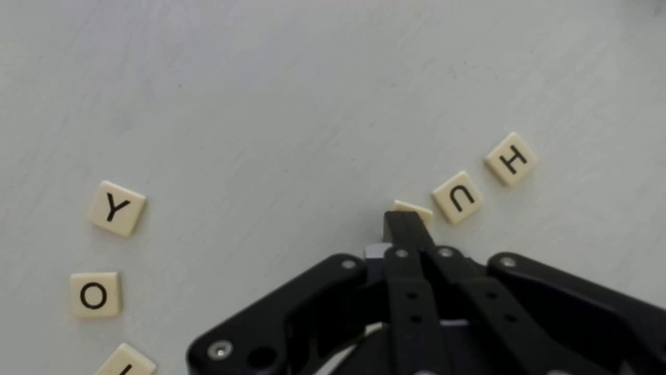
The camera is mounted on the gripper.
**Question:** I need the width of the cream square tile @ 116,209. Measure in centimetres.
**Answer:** Something like 1.9 cm.

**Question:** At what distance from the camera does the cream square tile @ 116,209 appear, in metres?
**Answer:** Depth: 0.161 m.

